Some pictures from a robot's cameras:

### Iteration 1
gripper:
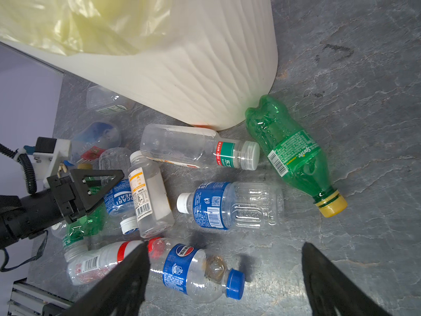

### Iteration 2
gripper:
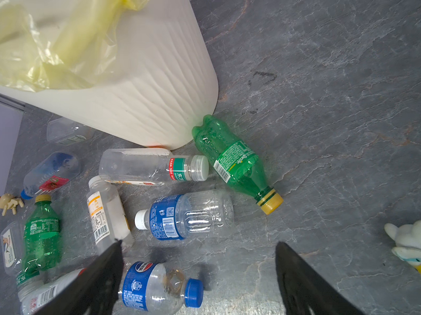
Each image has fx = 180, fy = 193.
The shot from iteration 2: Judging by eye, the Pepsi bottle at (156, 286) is 25 cm from the camera.
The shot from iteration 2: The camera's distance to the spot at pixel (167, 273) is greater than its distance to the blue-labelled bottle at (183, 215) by 4 cm.
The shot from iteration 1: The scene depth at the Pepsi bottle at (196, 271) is 26 cm.
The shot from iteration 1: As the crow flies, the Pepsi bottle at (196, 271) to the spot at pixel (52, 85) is 86 cm.
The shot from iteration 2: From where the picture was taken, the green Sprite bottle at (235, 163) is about 25 cm away.
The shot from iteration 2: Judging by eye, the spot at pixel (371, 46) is 28 cm from the camera.
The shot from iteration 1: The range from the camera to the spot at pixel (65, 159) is 35 cm.
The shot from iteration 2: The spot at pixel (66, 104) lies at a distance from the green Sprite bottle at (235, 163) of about 21 cm.
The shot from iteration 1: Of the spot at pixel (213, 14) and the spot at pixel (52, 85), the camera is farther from the spot at pixel (52, 85).
